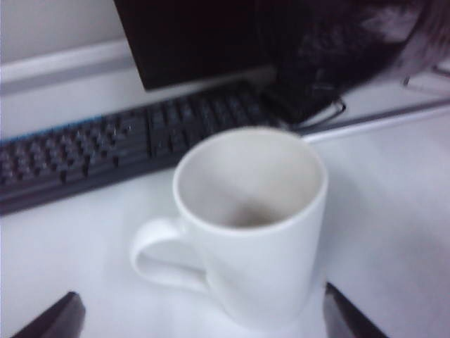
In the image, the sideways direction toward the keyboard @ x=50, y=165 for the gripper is left.
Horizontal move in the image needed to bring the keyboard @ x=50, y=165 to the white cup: right.
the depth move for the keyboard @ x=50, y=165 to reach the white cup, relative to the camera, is closer
